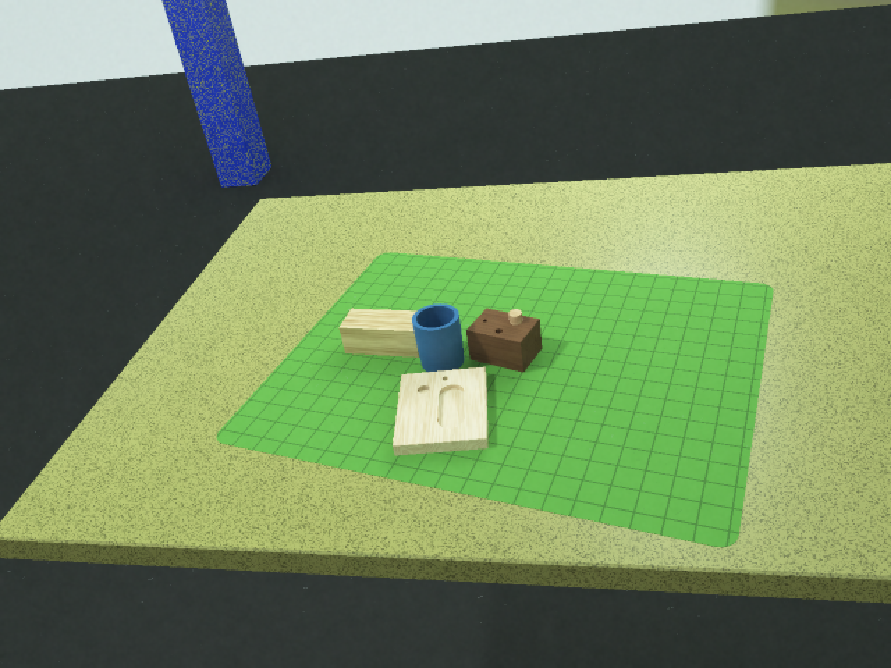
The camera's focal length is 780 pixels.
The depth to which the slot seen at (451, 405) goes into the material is 0.2 in.
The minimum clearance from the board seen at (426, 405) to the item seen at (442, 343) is 0.3 in.
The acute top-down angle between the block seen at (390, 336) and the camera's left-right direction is 15 deg.
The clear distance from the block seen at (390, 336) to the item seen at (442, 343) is 0.2 in.
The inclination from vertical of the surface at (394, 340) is 0 deg.
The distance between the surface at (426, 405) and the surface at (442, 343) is 2.8 in.
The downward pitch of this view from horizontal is 34 deg.
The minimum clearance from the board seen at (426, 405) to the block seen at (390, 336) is 1.7 in.
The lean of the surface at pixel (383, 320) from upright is 90 deg.
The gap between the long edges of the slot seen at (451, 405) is 1.0 in.
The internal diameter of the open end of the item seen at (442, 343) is 1.6 in.
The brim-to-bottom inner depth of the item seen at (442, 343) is 2.2 in.
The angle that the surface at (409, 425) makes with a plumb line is 90 deg.
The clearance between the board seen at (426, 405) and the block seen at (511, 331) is 0.7 in.
